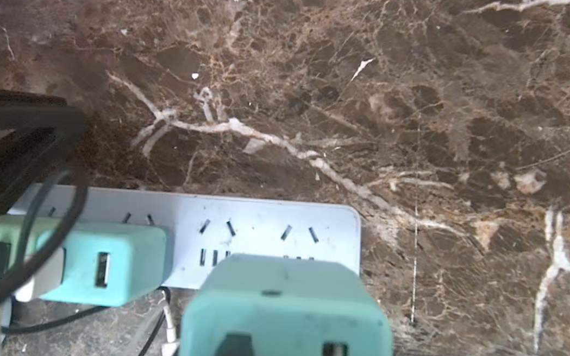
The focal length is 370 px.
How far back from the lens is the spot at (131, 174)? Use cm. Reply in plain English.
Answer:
In this image, the depth of the spot at (131, 174) is roughly 22.2 cm.
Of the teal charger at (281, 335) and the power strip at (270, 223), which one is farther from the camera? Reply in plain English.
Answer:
Depth comparison of the power strip at (270, 223) and the teal charger at (281, 335): the farther is the power strip.
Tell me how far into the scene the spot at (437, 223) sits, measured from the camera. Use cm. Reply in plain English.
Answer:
From where the picture was taken, the spot at (437, 223) is about 20.8 cm away.
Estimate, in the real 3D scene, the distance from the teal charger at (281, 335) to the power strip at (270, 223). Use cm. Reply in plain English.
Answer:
The Euclidean distance from the teal charger at (281, 335) to the power strip at (270, 223) measures 12.0 cm.
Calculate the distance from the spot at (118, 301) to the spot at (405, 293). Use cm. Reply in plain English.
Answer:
The distance from the spot at (118, 301) to the spot at (405, 293) is 14.6 cm.
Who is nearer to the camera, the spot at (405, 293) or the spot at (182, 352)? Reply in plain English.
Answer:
In the comparison between the spot at (405, 293) and the spot at (182, 352), the closer to the camera is the spot at (182, 352).
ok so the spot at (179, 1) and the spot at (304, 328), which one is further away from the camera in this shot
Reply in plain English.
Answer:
Of the spot at (179, 1) and the spot at (304, 328), the one with the larger depth is the spot at (179, 1).
